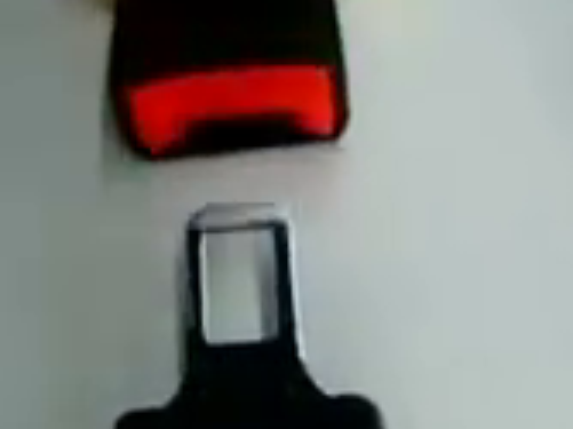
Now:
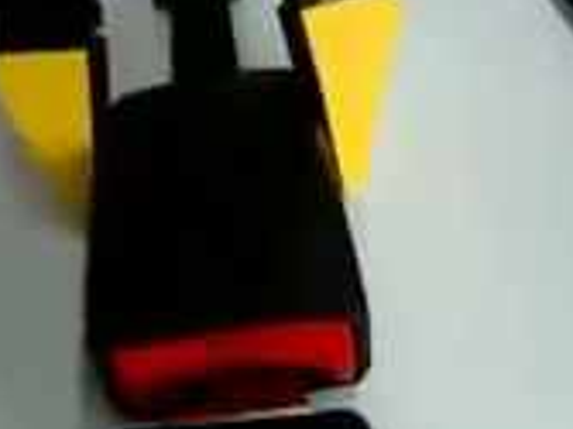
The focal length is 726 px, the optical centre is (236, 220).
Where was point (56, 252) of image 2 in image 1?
[86, 31]
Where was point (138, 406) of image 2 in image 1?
[151, 144]
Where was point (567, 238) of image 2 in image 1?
[541, 41]
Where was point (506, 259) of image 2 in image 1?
[483, 51]
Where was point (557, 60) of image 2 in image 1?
out of view
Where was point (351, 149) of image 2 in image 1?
out of view
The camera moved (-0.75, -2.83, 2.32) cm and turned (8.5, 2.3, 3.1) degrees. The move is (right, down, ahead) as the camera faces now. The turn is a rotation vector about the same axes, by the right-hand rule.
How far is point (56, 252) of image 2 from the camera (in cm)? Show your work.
In image 1: (86, 31)
Lens distortion: too large to triangulate
Depth ≈ 17.1 cm
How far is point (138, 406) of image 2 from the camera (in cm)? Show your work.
In image 1: (151, 144)
Lens distortion: too large to triangulate
Depth ≈ 13.2 cm
